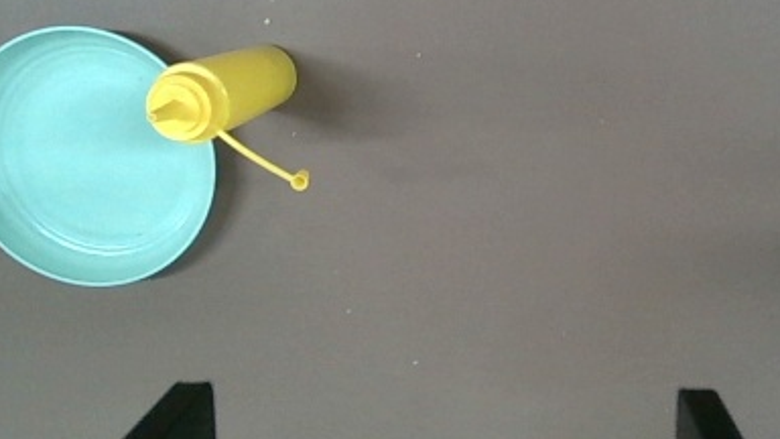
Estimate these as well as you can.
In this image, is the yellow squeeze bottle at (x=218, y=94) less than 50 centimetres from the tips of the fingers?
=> Yep.
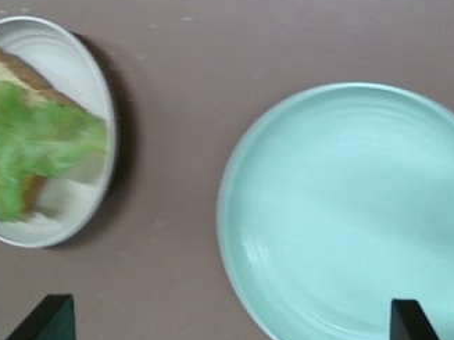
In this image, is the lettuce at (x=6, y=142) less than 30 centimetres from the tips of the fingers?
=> Nope.
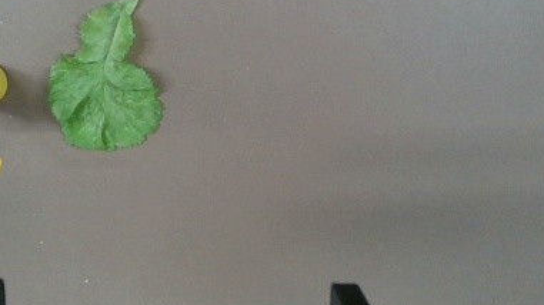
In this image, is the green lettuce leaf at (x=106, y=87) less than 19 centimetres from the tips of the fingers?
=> Nope.
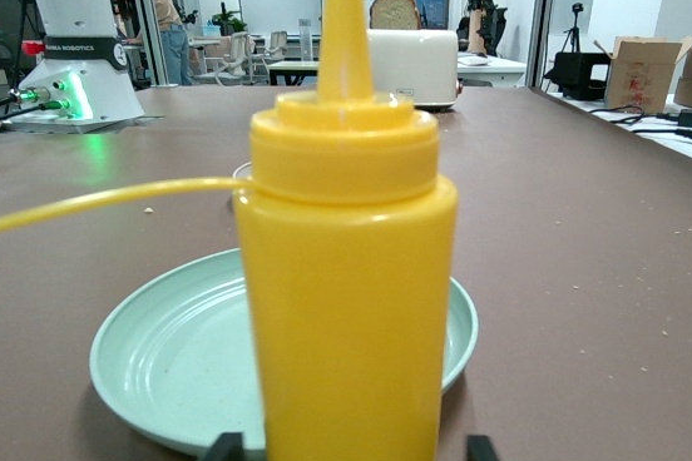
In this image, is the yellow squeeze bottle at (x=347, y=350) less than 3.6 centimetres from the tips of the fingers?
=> Nope.
